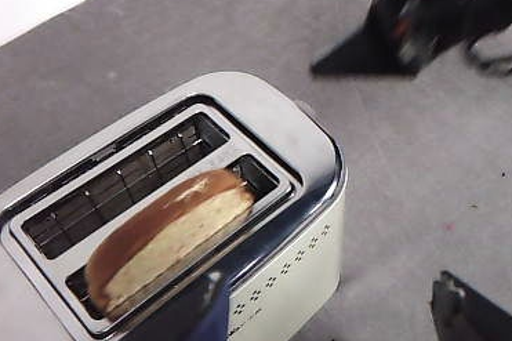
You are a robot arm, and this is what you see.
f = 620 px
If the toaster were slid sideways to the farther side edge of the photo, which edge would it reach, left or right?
right
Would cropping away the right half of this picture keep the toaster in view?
yes
